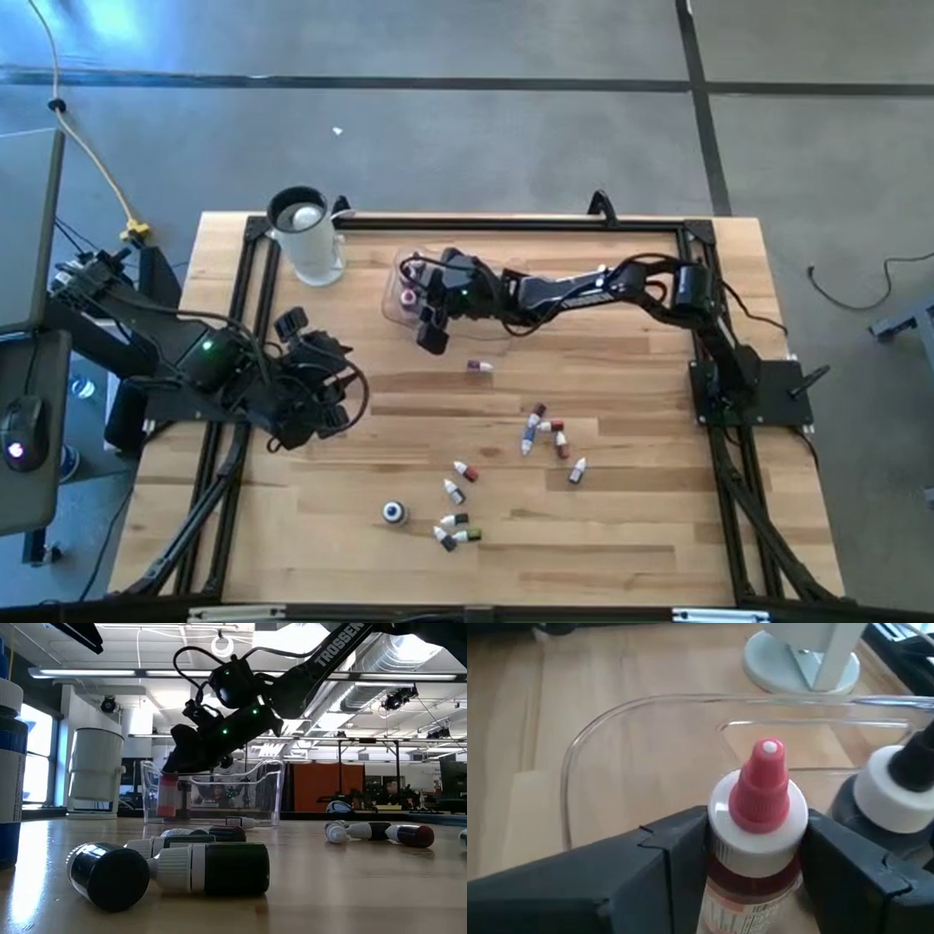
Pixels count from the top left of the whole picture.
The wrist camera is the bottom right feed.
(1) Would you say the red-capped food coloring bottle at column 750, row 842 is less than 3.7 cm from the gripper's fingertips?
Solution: Yes
